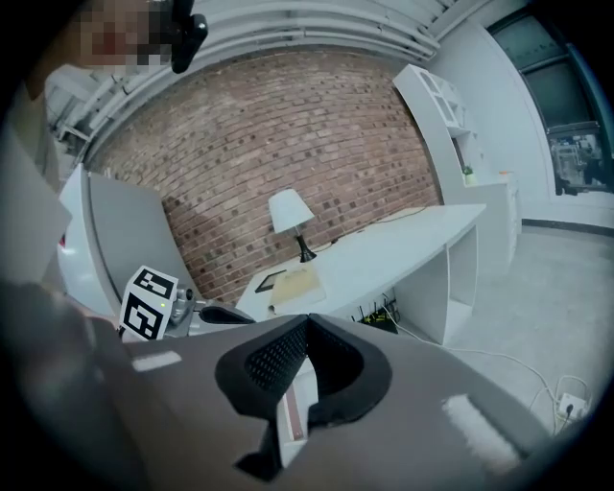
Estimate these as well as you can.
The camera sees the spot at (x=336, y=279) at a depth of 0.451m.
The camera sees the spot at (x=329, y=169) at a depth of 0.871m.
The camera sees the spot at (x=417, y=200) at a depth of 1.024m.
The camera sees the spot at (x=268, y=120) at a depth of 0.754m.
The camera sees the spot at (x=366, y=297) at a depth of 0.333m.
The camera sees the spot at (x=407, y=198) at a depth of 1.001m.
